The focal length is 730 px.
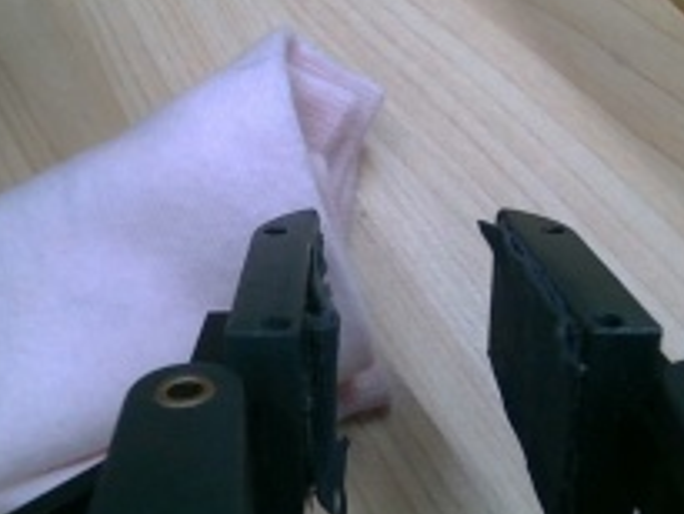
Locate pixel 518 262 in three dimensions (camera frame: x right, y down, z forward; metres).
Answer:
(0.021, 0.000, 0.085)

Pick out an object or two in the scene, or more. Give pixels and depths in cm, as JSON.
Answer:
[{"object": "cloth", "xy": [125, 255], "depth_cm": 10.0}]

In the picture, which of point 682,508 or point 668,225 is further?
point 668,225

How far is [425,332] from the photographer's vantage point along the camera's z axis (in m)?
0.134

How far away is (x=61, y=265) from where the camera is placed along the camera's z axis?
0.325 feet

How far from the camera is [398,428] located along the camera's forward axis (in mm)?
126

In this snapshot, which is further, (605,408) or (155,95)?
(155,95)

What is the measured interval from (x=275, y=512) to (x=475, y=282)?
0.264 feet

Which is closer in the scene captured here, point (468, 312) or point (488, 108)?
point (468, 312)

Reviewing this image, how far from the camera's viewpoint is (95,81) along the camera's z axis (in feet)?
0.508

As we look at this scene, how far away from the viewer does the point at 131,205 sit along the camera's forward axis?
10.2 cm

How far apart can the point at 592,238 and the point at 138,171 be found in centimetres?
8.9

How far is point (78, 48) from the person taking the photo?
0.158m

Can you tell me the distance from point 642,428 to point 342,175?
83 millimetres

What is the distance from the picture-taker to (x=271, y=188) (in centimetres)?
10.4

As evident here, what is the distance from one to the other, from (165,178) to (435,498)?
6.7 centimetres

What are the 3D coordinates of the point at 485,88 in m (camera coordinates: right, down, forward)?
(0.032, -0.038, 0.159)

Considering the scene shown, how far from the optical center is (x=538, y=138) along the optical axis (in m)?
0.154
